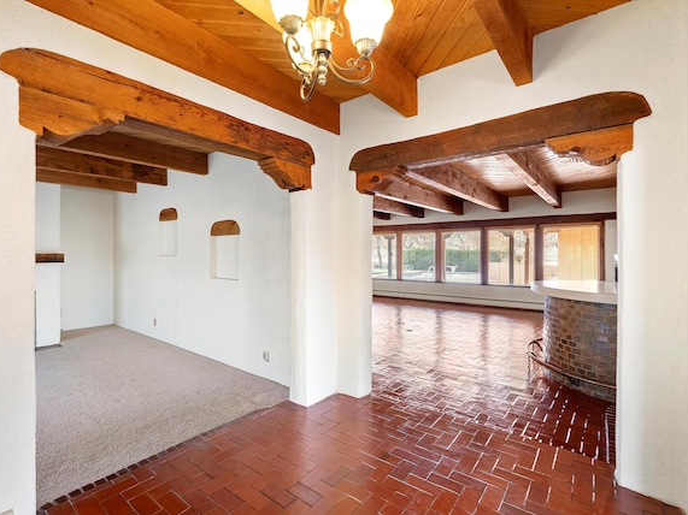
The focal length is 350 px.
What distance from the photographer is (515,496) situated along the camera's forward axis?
2072 millimetres

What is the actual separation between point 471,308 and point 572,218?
2987mm

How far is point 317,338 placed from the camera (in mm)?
3334

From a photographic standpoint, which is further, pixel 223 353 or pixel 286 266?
pixel 223 353

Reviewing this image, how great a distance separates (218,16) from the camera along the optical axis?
2116mm

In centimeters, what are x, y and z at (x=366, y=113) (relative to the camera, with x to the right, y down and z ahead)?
(21, -135, 330)

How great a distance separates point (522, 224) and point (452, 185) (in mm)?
4133

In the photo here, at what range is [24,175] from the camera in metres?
1.60

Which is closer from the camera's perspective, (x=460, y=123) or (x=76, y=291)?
(x=460, y=123)

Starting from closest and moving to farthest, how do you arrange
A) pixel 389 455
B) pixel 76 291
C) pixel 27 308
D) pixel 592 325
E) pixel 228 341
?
pixel 27 308
pixel 389 455
pixel 592 325
pixel 228 341
pixel 76 291

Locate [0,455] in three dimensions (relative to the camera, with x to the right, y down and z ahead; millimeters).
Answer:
(-1576, 908, 1544)

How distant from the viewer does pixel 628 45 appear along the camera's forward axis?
213 cm

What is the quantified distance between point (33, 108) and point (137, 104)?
1.66 feet

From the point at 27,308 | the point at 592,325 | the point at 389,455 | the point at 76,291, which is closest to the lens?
the point at 27,308

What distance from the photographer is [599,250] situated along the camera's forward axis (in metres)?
7.77

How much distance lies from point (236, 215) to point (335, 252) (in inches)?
61.3

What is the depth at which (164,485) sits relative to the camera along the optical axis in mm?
2105

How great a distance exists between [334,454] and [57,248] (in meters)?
5.58

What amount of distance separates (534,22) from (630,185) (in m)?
1.20

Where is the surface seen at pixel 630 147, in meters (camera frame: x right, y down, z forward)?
(1.68, -0.65, 2.13)

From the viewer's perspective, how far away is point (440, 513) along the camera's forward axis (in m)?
1.92

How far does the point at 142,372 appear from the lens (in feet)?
13.5

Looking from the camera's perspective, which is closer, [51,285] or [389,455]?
[389,455]
